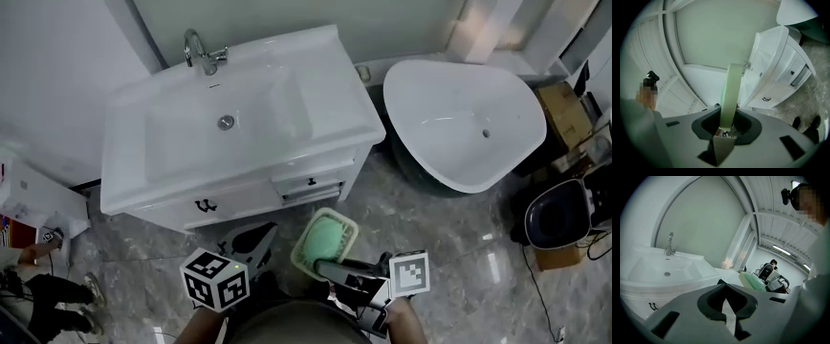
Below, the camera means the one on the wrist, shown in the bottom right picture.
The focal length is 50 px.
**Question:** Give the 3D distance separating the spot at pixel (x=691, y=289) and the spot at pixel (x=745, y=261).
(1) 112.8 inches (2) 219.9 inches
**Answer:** 1

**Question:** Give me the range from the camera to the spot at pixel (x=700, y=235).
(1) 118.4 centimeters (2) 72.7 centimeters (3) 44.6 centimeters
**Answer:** 2

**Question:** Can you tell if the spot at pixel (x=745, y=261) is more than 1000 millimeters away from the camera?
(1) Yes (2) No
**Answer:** 1

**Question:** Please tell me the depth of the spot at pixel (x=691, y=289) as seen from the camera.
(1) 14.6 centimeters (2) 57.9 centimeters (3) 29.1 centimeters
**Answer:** 3

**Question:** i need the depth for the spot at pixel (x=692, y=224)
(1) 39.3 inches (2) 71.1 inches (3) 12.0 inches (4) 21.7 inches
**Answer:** 4

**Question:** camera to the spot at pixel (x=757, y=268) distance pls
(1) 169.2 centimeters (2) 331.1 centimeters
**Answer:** 2

